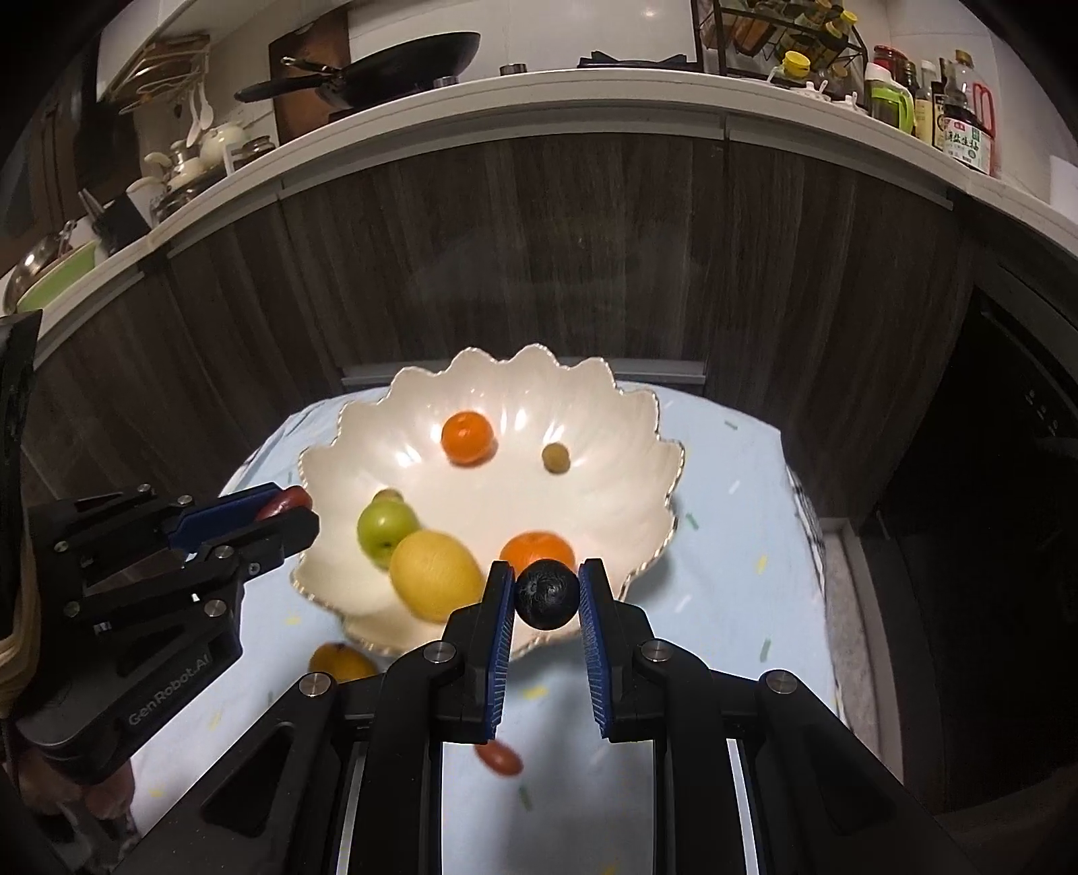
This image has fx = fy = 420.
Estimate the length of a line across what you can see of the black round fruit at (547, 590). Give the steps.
Physical span ≈ 2.1 cm
Edge pixels: (547, 559), (547, 631)
Span in the image = 631 − 559 = 72 px
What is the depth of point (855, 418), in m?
0.535
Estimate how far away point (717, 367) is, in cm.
53.1
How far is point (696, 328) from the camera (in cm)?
49.7
